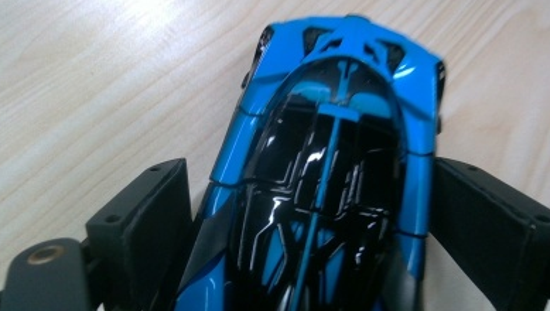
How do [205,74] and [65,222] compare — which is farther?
[205,74]

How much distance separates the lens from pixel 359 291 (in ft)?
0.22

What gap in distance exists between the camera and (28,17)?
5.89 inches

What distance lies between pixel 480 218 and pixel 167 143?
0.10m

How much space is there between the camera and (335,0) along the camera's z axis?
154 millimetres

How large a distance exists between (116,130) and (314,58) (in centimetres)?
8.6

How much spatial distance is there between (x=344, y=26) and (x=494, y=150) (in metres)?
0.08

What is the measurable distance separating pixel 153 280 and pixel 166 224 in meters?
0.01

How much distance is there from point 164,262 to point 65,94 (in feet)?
0.32

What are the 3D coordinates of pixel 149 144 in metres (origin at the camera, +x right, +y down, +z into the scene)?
(-0.050, -0.004, 0.121)

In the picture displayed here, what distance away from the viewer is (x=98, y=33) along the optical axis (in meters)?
0.14

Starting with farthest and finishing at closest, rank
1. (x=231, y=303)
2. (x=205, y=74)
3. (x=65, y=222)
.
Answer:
(x=205, y=74) > (x=65, y=222) > (x=231, y=303)

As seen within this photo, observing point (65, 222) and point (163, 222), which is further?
point (65, 222)

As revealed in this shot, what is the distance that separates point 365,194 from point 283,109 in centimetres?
3.0

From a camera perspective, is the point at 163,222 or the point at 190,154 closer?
the point at 163,222

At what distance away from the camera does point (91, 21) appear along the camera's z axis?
14.8 cm

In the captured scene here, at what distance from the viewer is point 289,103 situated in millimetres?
82

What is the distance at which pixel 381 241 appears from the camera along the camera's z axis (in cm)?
7.1

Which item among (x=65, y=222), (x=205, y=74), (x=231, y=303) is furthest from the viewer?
(x=205, y=74)

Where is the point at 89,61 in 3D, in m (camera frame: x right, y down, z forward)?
(-0.084, -0.043, 0.138)

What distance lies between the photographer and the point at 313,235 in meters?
0.07

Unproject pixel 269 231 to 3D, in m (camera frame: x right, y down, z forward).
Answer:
(-0.001, 0.018, 0.072)

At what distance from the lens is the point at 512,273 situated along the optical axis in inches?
2.46
